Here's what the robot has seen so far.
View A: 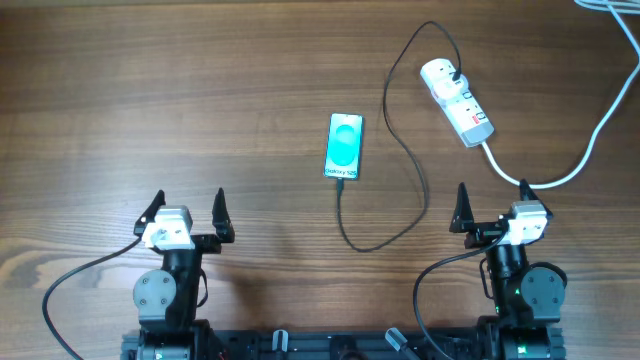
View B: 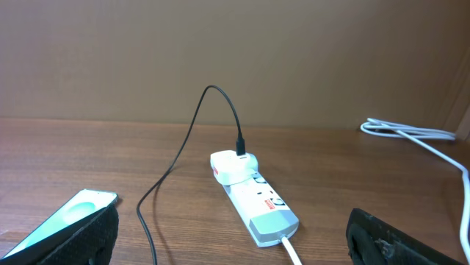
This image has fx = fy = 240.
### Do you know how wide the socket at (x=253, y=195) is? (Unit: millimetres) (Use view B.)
Maybe 66 mm.

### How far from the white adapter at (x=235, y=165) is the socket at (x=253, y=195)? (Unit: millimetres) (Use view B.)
Approximately 52 mm.

